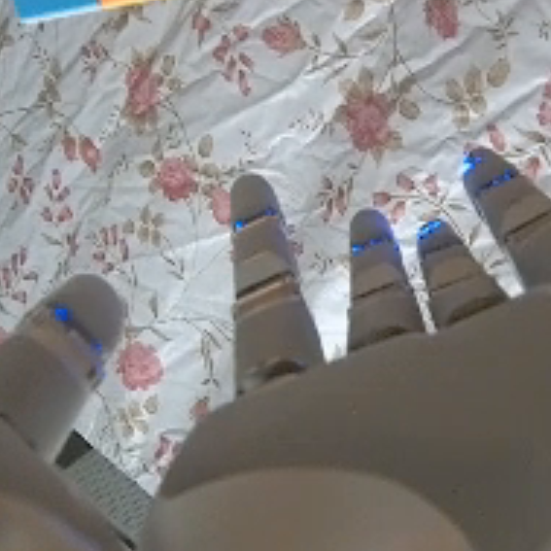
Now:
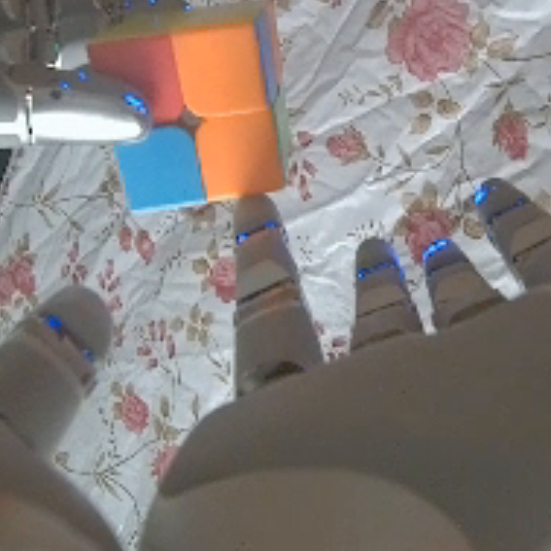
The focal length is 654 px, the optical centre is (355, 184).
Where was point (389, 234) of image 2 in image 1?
[329, 124]
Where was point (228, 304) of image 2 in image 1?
[177, 207]
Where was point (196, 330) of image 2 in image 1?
[148, 232]
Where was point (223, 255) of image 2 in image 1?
[167, 155]
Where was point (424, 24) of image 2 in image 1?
out of view
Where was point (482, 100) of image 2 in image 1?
out of view
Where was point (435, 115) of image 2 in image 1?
out of view
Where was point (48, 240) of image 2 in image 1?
out of view
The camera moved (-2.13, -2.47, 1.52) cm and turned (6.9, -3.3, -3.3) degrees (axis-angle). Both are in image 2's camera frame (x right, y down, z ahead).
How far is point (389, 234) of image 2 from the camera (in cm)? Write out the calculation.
Same point in image 1: (329, 124)
Lens distortion: small, but non-square pixels can throw off triangulation
Depth: about 64.9 cm
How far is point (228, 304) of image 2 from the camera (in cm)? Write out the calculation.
Same point in image 1: (177, 207)
Lens distortion: small, but non-square pixels can throw off triangulation
Depth: about 72.4 cm
